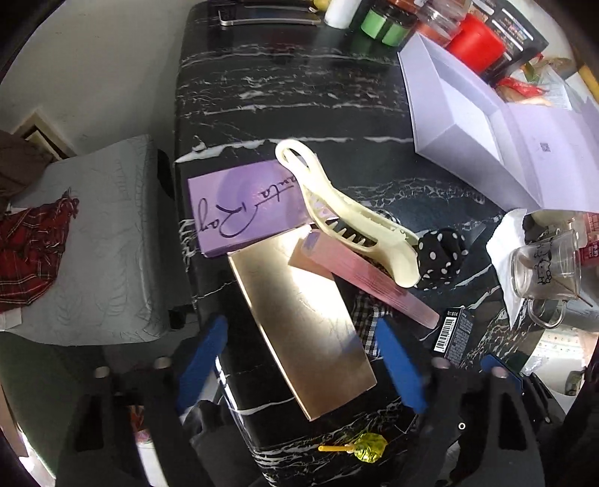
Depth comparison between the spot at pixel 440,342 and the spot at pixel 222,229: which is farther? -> The spot at pixel 440,342.
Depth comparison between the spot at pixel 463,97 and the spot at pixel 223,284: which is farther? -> The spot at pixel 463,97.
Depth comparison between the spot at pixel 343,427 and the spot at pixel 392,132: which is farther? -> The spot at pixel 392,132.
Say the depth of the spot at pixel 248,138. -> About 15.6 cm.
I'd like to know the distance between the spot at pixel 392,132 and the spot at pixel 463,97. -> About 24.9 cm.
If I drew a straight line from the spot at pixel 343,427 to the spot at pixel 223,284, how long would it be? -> About 14.2 cm.
